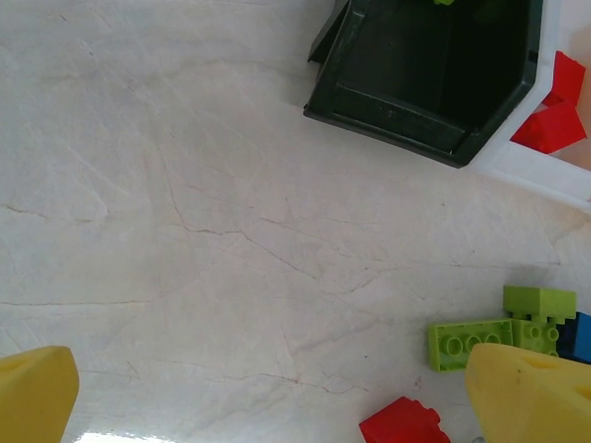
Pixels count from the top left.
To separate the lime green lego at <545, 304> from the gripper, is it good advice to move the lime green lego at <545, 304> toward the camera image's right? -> yes
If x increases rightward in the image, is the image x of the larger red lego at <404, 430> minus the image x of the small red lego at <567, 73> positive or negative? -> negative
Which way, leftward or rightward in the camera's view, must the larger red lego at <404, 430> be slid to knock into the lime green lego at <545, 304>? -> rightward
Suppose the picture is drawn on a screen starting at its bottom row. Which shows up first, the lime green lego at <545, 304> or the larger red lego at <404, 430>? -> the larger red lego
